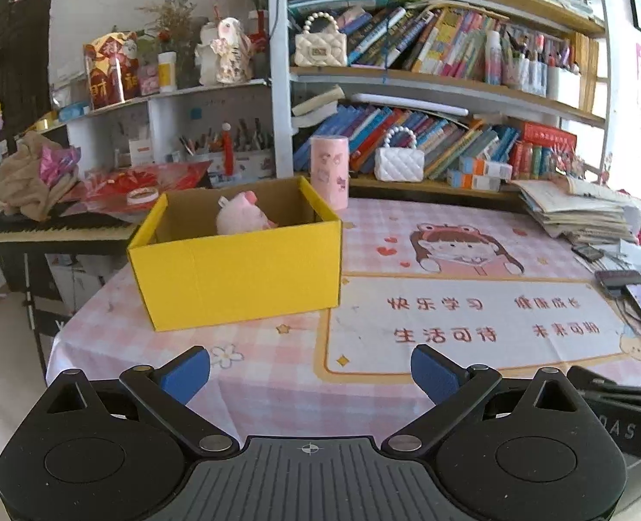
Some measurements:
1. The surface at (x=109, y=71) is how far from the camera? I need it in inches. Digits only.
26.9
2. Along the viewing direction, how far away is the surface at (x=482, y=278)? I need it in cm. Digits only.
47.6
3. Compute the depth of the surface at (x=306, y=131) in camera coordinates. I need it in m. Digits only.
0.839
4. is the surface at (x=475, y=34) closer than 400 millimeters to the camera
Nope
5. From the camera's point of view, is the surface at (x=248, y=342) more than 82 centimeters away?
Nope
